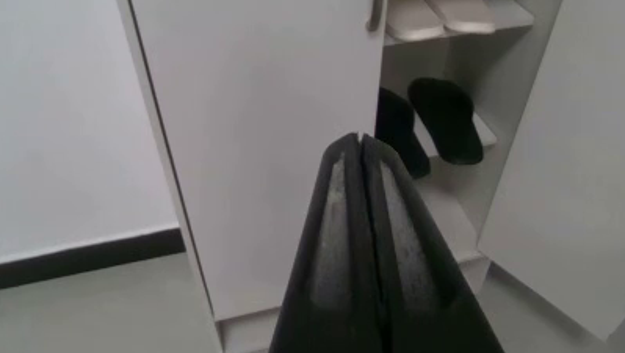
Q: I'd like to know how much farther the spot at pixel column 36, row 223 is than the spot at pixel column 513, row 212 from where the camera is.
A: About 4.8 inches
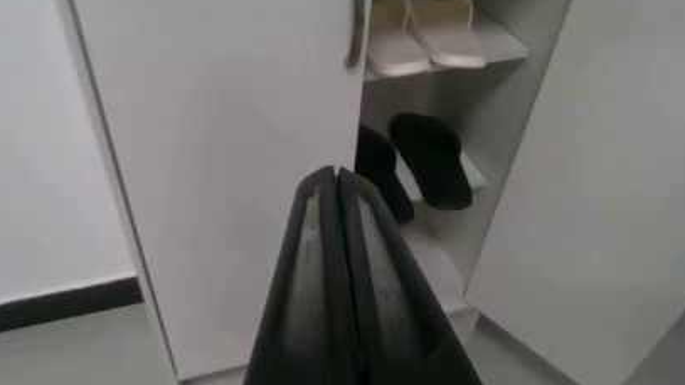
Q: I'd like to know how much farther the spot at pixel column 34, row 253 is than the spot at pixel column 515, row 19 from where the camera is.
A: About 6.2 inches
